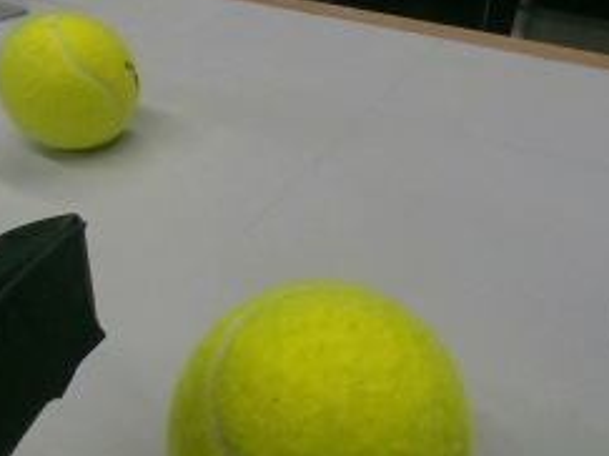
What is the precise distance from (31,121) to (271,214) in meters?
0.119

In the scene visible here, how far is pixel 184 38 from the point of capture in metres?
0.414

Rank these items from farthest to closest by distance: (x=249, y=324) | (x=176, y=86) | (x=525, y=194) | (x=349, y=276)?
1. (x=176, y=86)
2. (x=525, y=194)
3. (x=349, y=276)
4. (x=249, y=324)

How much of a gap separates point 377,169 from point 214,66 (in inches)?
6.41

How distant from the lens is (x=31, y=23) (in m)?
0.248

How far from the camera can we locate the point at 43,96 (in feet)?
0.796

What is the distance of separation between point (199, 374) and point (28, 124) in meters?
0.195

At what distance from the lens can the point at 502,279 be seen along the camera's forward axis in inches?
8.38

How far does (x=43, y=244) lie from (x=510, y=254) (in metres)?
0.191

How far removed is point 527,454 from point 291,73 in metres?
0.281

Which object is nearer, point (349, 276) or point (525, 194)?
point (349, 276)

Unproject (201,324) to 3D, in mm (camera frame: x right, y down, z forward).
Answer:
(-36, 33, 191)

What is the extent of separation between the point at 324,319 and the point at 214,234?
13.3 cm

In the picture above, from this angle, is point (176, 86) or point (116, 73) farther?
point (176, 86)

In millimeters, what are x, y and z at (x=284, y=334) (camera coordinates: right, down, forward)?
(-4, 20, 103)

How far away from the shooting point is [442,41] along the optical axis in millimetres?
425

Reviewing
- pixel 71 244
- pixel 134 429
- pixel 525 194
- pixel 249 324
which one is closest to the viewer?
pixel 71 244

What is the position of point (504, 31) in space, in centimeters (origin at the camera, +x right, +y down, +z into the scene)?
(56.2, -55.1, 150.0)

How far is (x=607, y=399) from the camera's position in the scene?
17.0 cm

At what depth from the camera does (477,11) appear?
4.993 ft

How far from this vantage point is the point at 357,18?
0.493 metres

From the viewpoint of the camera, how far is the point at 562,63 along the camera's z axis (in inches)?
15.47

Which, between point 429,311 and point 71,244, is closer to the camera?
point 71,244
